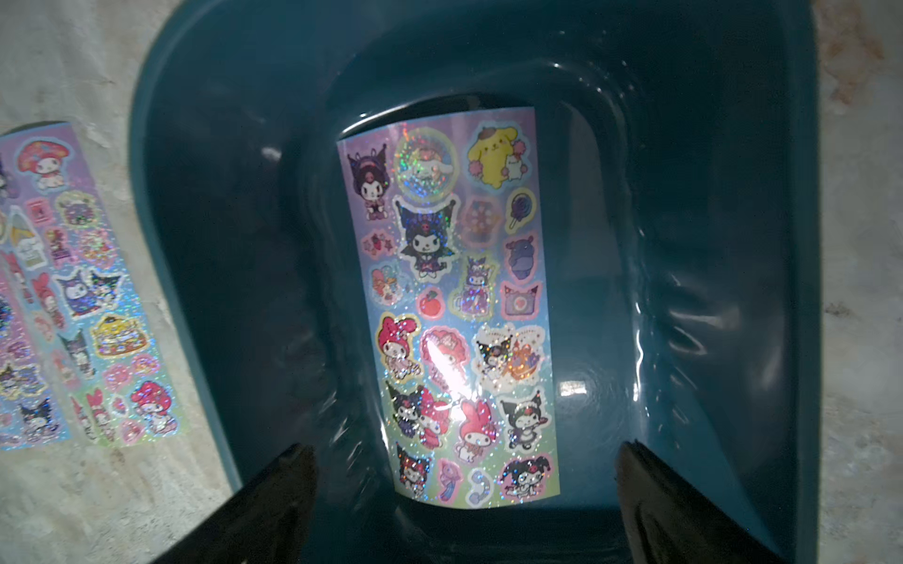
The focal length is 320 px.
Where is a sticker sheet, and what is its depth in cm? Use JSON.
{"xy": [443, 175], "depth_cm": 12.8}
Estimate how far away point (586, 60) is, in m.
0.115
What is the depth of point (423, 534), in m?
0.169
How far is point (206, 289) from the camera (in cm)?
10.1
